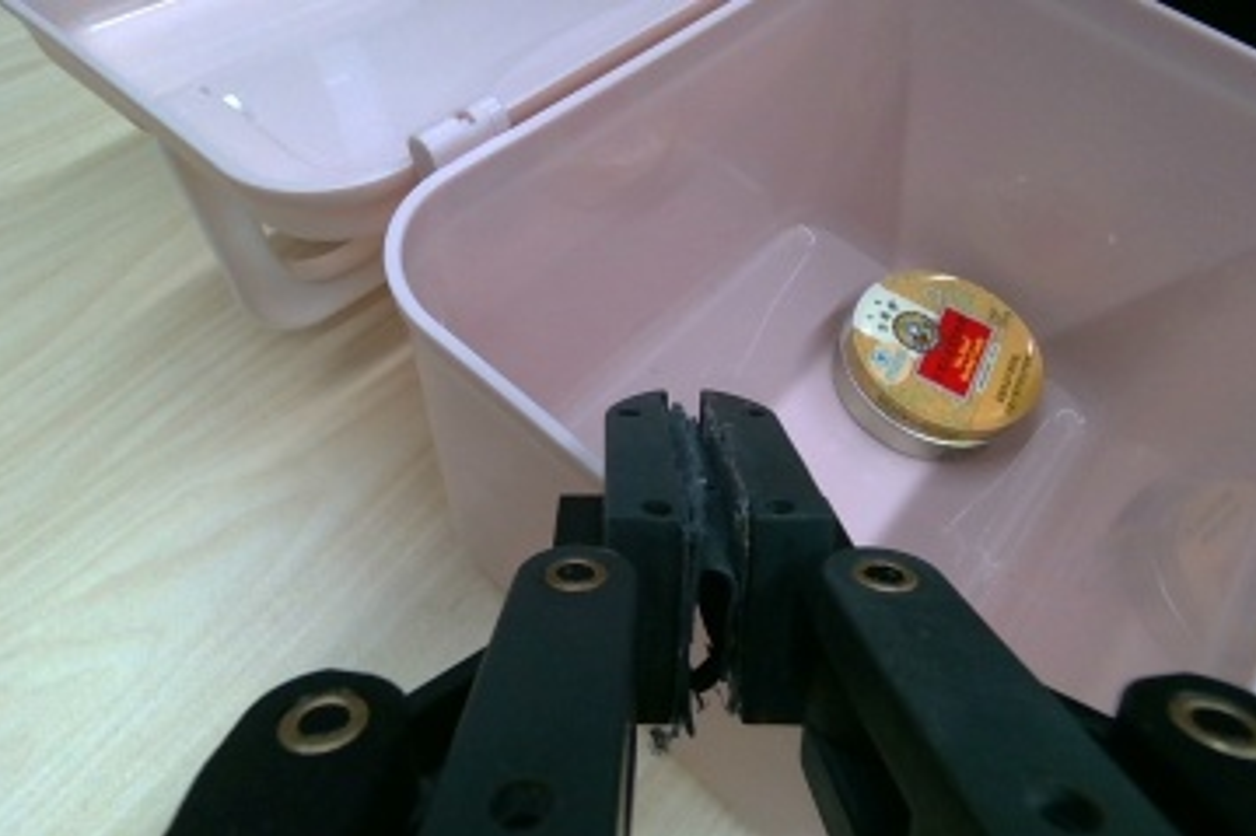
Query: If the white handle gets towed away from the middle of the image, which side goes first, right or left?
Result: Left.
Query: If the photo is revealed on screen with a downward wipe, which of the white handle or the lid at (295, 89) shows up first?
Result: The lid.
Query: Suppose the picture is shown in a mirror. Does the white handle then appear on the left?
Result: No.
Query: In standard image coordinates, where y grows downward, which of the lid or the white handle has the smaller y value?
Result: The lid.
